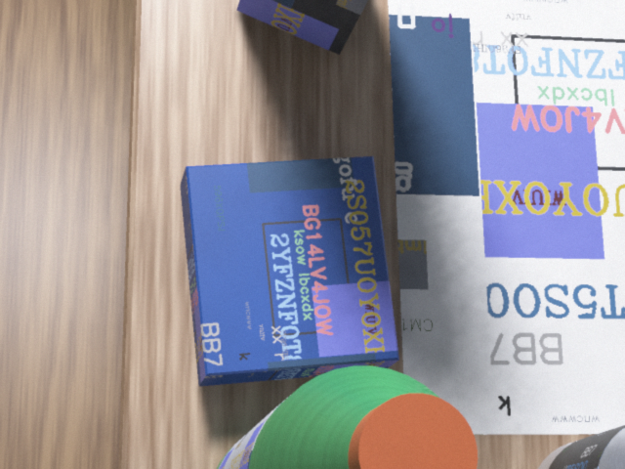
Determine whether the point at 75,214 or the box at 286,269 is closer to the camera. box at 286,269
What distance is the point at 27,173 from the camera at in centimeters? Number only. 129.0
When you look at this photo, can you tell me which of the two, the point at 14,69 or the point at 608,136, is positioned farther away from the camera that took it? point at 14,69
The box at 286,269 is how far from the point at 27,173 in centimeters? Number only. 79.9
